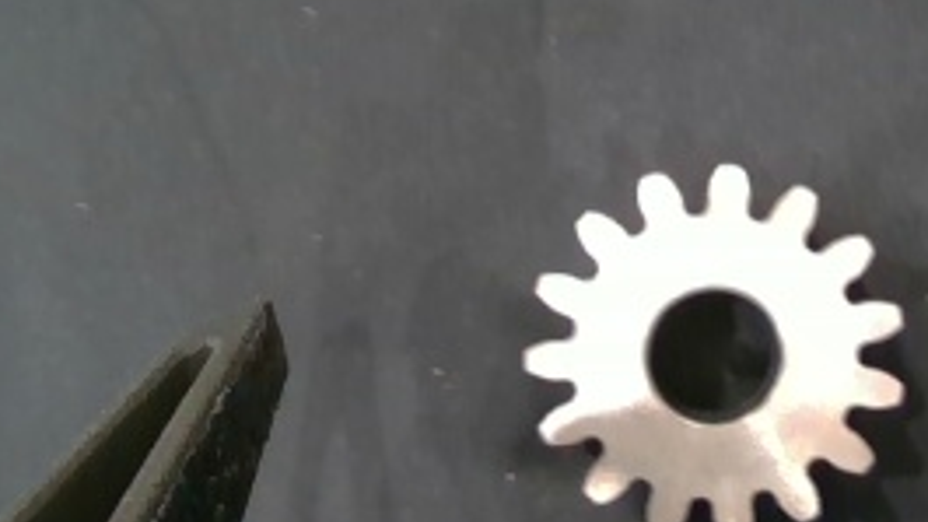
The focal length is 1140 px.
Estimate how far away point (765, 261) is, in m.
0.13
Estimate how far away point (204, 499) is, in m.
0.10
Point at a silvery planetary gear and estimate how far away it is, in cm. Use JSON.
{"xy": [705, 457], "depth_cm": 12.8}
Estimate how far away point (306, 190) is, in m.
0.15
